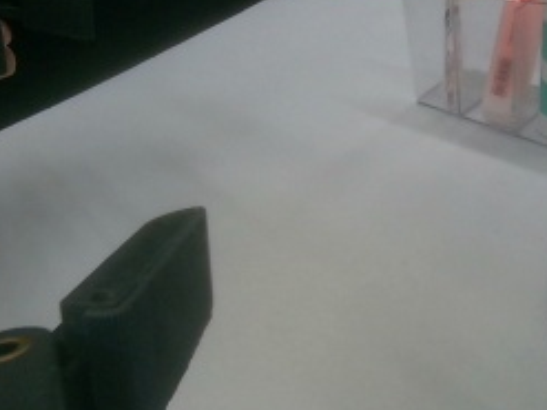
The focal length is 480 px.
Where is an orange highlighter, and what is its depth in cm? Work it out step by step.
Pixel: (510, 54)
Endpoints: (499, 25), (536, 32)
Apparent span = sqrt((536 - 499)^2 + (32 - 25)^2) = 38 px
Actual span: about 2.0 cm
Distance = focal length * actual span / apparent span = 480 * 2.0 / 38 = 25.3 cm
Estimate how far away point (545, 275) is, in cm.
22.1
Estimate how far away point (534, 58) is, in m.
0.257
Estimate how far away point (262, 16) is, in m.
0.563
